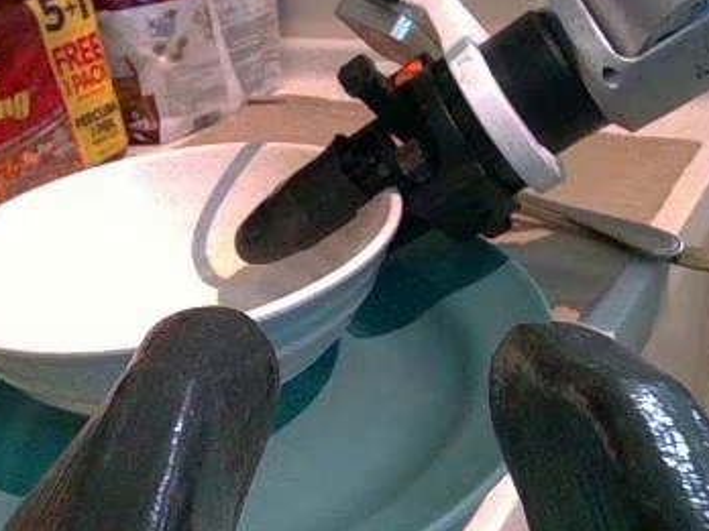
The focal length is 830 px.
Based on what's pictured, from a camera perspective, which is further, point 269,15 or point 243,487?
point 269,15

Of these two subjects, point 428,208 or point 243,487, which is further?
point 428,208

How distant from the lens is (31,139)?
49.0cm

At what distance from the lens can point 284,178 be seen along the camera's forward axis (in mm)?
333

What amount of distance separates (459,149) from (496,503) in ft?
0.373

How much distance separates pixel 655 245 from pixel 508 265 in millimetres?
99

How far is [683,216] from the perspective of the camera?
0.396m

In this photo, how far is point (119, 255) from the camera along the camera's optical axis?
1.096ft

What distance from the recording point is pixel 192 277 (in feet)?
1.100

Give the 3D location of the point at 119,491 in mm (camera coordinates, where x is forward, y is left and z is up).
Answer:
(64, 18, -18)

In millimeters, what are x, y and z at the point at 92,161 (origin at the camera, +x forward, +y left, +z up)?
(532, 170, 67)

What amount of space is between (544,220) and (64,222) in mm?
219

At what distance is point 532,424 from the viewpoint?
9.1 centimetres

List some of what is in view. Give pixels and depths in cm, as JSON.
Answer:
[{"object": "plate", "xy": [320, 497], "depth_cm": 23.6}]

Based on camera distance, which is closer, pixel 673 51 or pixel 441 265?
pixel 673 51

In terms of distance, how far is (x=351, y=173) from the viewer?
289mm

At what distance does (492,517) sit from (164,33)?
16.47 inches

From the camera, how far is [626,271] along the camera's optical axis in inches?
14.03
